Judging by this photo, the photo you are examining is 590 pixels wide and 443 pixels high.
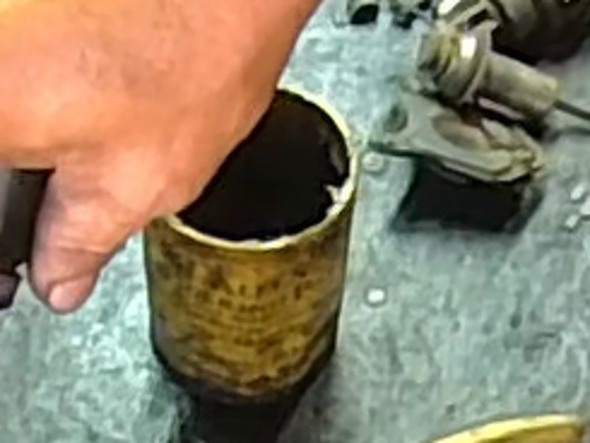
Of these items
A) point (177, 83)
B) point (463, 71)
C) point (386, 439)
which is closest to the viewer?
point (177, 83)

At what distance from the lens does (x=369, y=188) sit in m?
0.63

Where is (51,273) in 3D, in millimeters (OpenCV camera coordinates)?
(-60, 13, 345)

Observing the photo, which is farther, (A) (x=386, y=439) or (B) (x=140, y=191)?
(A) (x=386, y=439)

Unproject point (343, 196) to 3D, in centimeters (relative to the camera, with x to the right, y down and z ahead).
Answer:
(1.6, -0.9, 48.4)

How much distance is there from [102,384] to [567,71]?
0.26 m

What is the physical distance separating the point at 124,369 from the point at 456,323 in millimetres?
138

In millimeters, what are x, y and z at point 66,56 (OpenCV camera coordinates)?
(-46, -33, 280)

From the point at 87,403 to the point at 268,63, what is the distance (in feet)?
0.96

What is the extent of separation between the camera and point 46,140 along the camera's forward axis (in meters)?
0.29

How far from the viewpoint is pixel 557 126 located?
0.65m

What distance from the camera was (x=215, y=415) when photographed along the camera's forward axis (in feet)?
1.85

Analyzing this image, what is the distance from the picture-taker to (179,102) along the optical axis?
293 millimetres

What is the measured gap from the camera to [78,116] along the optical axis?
28.9 centimetres

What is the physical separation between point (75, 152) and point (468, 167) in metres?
0.32

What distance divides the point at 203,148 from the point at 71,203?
0.04 metres

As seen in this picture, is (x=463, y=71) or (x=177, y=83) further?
(x=463, y=71)

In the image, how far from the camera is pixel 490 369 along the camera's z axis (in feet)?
1.90

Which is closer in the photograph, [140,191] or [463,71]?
[140,191]

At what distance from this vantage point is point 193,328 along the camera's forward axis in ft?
1.74

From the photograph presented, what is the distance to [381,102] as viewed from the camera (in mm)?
648

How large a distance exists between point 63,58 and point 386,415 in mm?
315

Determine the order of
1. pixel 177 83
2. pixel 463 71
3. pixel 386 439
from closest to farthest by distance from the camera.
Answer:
pixel 177 83 → pixel 386 439 → pixel 463 71
